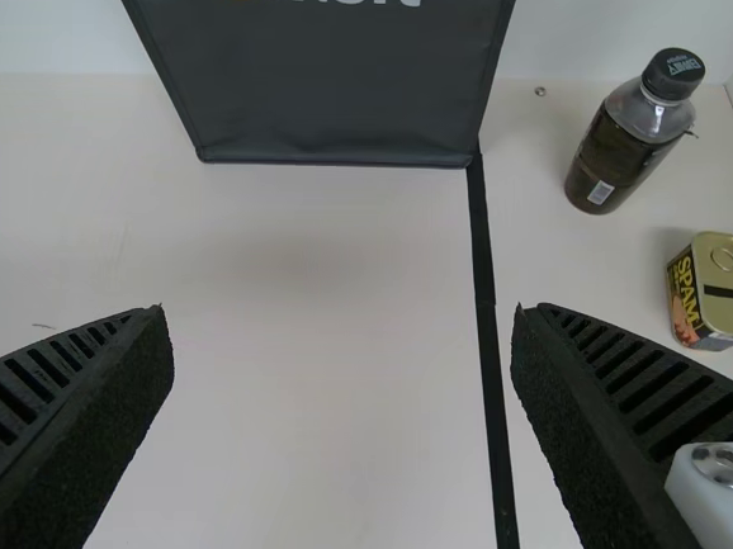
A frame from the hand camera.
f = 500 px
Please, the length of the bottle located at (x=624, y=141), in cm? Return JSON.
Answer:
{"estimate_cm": 16.6}
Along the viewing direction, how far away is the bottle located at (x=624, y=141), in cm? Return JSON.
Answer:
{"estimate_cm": 42.7}
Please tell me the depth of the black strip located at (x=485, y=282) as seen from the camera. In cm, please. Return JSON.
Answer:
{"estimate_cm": 48.3}
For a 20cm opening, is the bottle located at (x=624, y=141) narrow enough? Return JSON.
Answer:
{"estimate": true}
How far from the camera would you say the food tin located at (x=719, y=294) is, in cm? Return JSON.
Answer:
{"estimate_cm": 43.0}
